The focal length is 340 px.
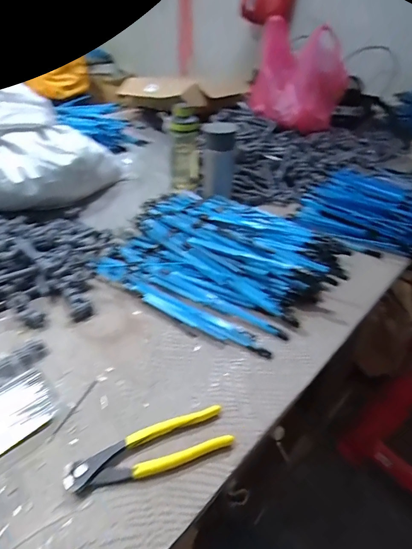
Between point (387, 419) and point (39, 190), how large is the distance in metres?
1.134

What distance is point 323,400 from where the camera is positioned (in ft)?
3.907

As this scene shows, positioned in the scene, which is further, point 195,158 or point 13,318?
point 195,158

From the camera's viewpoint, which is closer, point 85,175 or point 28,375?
point 28,375

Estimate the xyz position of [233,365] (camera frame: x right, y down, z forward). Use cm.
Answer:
(3.7, 12.1, 45.5)

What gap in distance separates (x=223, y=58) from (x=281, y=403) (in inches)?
68.77

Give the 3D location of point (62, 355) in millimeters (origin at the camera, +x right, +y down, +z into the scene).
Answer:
(-191, 108, 455)

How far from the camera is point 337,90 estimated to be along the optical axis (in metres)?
0.853

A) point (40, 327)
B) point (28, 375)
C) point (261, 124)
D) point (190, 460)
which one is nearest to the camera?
point (190, 460)

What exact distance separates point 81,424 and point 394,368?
38.88 inches

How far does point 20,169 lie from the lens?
2.068 feet

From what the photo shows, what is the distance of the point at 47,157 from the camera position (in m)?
0.667

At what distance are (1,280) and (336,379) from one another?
1.055 meters

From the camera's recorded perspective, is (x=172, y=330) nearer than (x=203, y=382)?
No

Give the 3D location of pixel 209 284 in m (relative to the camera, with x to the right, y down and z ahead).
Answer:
(0.006, 0.016, 0.540)

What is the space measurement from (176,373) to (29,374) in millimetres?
186

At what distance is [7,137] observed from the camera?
648 millimetres

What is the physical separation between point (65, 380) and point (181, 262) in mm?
247

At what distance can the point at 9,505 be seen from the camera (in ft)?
1.049

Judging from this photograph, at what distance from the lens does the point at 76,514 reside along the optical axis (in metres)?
0.317

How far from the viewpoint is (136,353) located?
1.516 feet

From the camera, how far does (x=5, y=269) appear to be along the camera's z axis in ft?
1.752

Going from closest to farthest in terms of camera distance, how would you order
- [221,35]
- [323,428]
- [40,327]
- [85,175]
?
1. [40,327]
2. [85,175]
3. [323,428]
4. [221,35]
